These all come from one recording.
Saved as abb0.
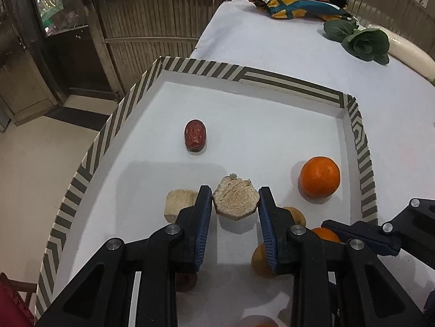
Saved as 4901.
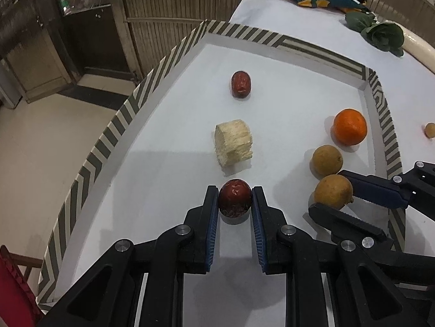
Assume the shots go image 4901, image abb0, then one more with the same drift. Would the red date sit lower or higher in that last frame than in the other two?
Lower.

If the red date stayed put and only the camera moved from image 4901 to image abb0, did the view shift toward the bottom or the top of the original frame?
The top.

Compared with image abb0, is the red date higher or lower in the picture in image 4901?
Higher.

